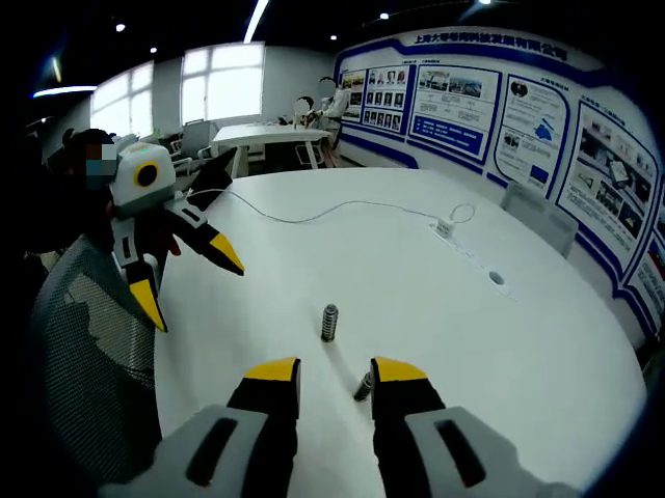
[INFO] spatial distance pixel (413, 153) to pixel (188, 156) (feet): 9.3
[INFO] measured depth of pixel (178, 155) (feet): 6.5
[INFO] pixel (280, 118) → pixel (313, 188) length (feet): 9.2
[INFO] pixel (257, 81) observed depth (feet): 9.6
